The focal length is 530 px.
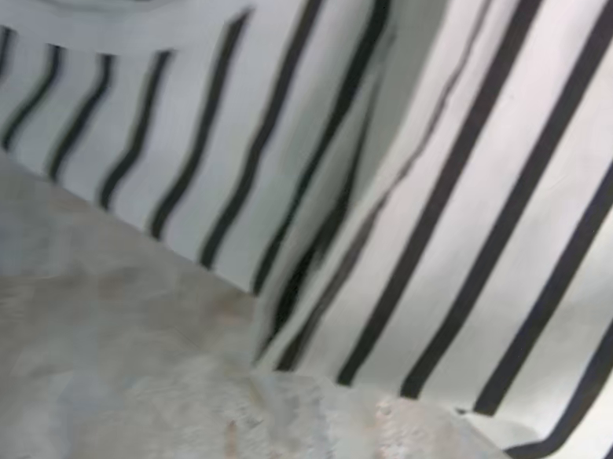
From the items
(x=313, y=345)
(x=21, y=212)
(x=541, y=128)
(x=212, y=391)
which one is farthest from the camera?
(x=21, y=212)

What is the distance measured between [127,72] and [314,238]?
3.04 inches

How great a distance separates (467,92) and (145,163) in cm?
10.6

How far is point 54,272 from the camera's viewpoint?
21.6 centimetres

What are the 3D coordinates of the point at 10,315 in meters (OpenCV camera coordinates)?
(-0.098, 0.027, 0.228)

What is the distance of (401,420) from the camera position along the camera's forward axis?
0.168 m

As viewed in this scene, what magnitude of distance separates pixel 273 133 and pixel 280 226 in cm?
2.7

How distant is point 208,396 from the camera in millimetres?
198

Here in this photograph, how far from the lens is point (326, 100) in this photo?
0.160m

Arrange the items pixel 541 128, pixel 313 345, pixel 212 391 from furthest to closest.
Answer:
pixel 212 391 > pixel 313 345 > pixel 541 128

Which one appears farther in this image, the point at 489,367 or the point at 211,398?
the point at 211,398

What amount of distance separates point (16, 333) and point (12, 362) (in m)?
0.011

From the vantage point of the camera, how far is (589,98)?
0.126 meters

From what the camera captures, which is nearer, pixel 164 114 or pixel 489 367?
pixel 489 367

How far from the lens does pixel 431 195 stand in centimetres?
15.1

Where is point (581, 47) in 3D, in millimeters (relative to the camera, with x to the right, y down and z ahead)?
(71, -45, 125)

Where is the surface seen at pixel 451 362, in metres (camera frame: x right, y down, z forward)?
(0.044, 0.038, 0.157)

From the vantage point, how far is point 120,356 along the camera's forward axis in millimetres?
210

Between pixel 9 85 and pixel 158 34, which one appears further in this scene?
pixel 9 85

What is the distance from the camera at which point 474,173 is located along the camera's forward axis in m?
0.144

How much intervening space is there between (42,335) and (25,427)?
1.40 inches

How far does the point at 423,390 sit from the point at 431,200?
55 mm

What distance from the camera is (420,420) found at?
0.165m
